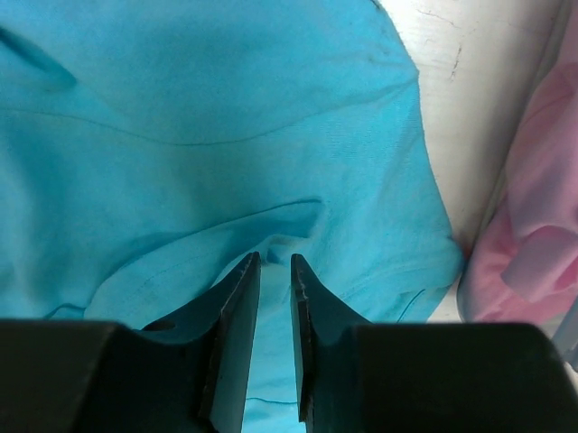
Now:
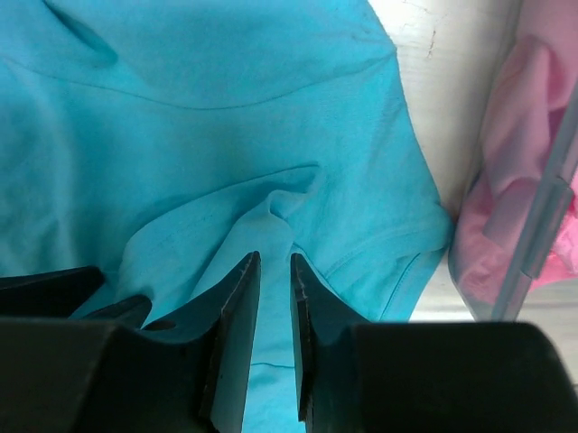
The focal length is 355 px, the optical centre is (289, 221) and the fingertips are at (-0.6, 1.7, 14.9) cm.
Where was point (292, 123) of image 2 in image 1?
[292, 156]
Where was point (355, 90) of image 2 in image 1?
[368, 120]
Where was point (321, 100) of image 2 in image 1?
[328, 131]
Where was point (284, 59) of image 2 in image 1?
[286, 86]
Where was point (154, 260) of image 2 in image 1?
[130, 307]
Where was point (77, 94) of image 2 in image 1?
[25, 123]
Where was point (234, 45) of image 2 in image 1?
[225, 70]
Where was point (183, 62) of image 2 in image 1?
[161, 90]
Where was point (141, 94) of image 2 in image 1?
[108, 123]
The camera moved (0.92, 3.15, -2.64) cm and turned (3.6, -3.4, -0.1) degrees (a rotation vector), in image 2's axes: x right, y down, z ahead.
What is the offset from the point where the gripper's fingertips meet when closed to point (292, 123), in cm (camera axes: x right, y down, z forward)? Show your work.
Same point in image 1: (292, 156)
Lens distortion: small
Corrected for the turn = (292, 156) rotated by (-3.6, 3.4, 0.1) degrees = (313, 179)
Disparity in y = 179 - 123 = 56 px
Pixels from centre = 179 - 221 = -42 px
Depth = (focal length * move down - pixels from centre * move ahead) / disparity = (355 * 3.15 - (-42) * (-2.64)) / 56 = (1118.25 - 110.88) / 56 = 1007.37 / 56 = 18.0 cm
Right of the camera = (x - centre x) * depth / focal length = (292 - 289) * 18.0 / 355 = 0.2 cm
Down from the camera = (y - centre y) * depth / focal length = (123 - 221) * 18.0 / 355 = -5.0 cm
Offset = (right, down, depth) - fingertips = (0.2, -5.0, 18.0) - (-0.6, 1.7, 14.9) = (0.8, -6.7, 3.1) cm
Between the fingers? no
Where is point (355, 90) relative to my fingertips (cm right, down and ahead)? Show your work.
Same point in image 1: (368, 120)
Lens distortion: small
Corrected for the turn = (368, 120) rotated by (-3.6, 3.4, 0.1) degrees = (389, 143)
Disparity in y = 143 - 90 = 53 px
Pixels from centre = 143 - 221 = -78 px
Depth = (focal length * move down - pixels from centre * move ahead) / disparity = (355 * 3.15 - (-78) * (-2.64)) / 53 = (1118.25 - 205.92) / 53 = 912.33 / 53 = 17.2 cm
Right of the camera = (x - centre x) * depth / focal length = (355 - 289) * 17.2 / 355 = 3.2 cm
Down from the camera = (y - centre y) * depth / focal length = (90 - 221) * 17.2 / 355 = -6.3 cm
Offset = (right, down, depth) - fingertips = (3.2, -6.3, 17.2) - (-0.6, 1.7, 14.9) = (3.8, -8.0, 2.3) cm
Between the fingers? no
